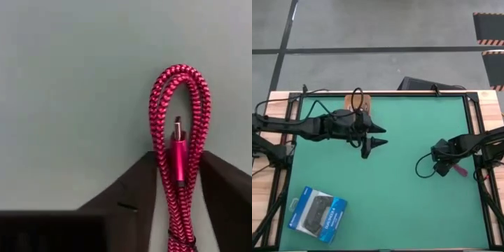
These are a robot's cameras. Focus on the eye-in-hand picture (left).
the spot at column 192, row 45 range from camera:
9 centimeters
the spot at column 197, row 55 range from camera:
9 centimeters
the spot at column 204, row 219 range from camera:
11 centimeters
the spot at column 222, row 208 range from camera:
7 centimeters
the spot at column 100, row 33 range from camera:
9 centimeters
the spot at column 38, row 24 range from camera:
9 centimeters
